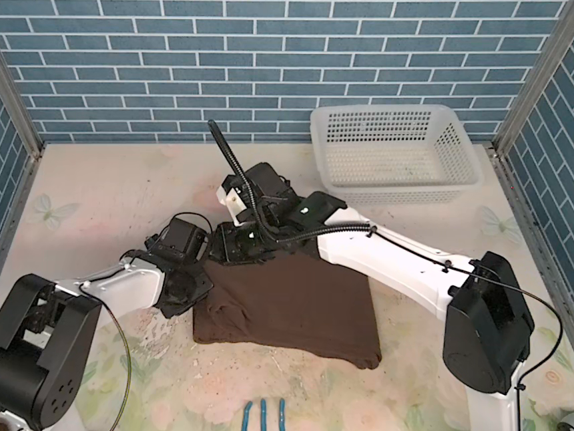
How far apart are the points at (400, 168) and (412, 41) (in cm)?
30.0
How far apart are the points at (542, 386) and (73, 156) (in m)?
1.111
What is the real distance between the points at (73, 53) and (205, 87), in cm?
29.4
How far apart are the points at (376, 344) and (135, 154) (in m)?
0.715
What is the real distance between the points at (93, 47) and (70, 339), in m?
0.751
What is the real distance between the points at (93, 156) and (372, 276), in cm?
85.5
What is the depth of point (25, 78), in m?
1.121
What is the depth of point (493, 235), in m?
1.083
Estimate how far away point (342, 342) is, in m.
0.887
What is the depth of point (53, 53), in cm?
107.3
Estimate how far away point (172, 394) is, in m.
0.854
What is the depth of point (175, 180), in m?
1.168
